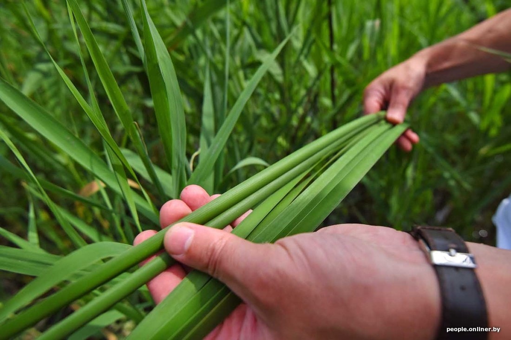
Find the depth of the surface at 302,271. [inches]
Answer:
8.0in
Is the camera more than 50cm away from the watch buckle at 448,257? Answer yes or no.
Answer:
No
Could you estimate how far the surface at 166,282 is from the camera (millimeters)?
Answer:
226mm
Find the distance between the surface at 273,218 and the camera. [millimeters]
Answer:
226mm
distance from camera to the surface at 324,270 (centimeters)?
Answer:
20.4cm
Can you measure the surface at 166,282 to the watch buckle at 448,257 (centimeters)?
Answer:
12.7cm
